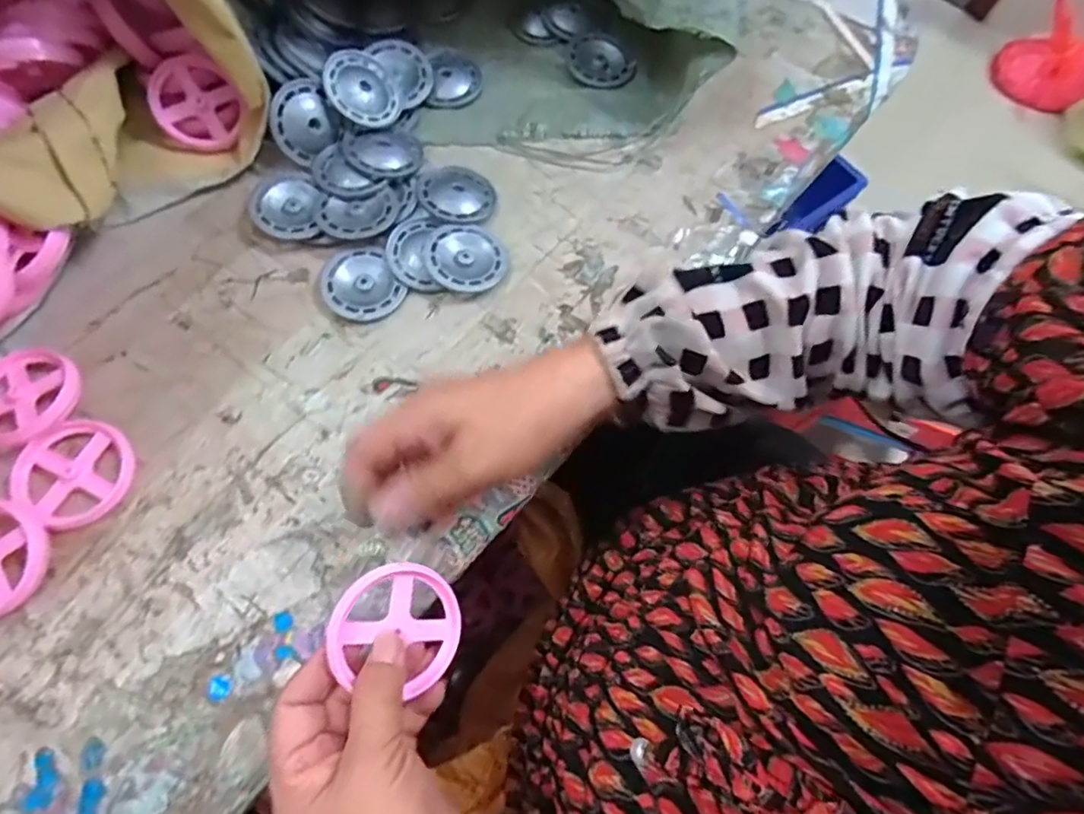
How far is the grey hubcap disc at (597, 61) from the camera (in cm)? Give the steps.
Opposite edges: (566, 62), (637, 62)
Actual size ~ 5.8 cm
Apparent size = 637 - 566 = 71 px
Focal length ~ 600 px
Depth = focal length * actual size / apparent size = 600 * 5.8 / 71 = 49.0 cm
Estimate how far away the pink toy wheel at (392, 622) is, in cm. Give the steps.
Opposite edges: (404, 561), (404, 702)
Actual size ~ 6.9 cm
Apparent size = 702 - 561 = 141 px
Depth = focal length * actual size / apparent size = 600 * 6.9 / 141 = 29.4 cm
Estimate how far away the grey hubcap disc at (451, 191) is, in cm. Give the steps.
Opposite edges: (416, 195), (496, 195)
Actual size ~ 5.8 cm
Apparent size = 496 - 416 = 80 px
Depth = focal length * actual size / apparent size = 600 * 5.8 / 80 = 43.5 cm
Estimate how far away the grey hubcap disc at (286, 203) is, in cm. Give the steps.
Opposite edges: (248, 207), (320, 207)
Actual size ~ 5.1 cm
Apparent size = 320 - 248 = 72 px
Depth = focal length * actual size / apparent size = 600 * 5.1 / 72 = 42.5 cm
